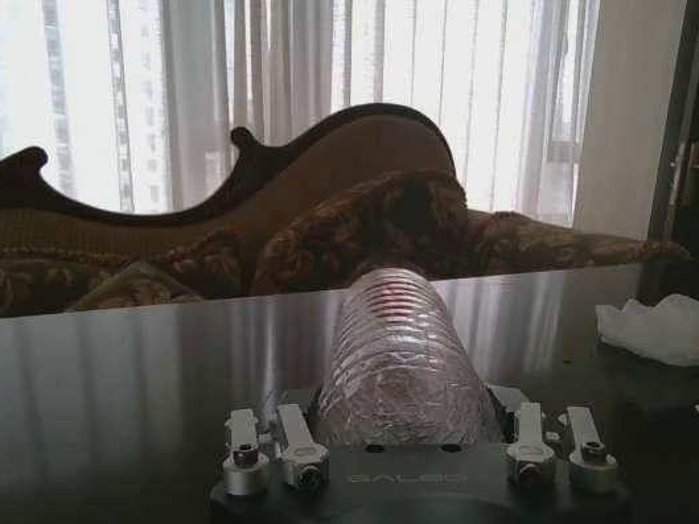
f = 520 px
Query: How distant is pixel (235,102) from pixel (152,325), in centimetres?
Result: I get 195.6 centimetres.
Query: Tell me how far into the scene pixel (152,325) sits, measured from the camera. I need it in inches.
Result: I'd say 14.5 inches.
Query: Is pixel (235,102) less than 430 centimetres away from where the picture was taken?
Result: Yes.
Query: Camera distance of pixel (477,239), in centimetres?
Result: Somewhere near 162.2 centimetres.
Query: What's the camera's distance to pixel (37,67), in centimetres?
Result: It's roughly 185.9 centimetres from the lens.
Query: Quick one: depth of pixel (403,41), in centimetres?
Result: About 243.4 centimetres from the camera.
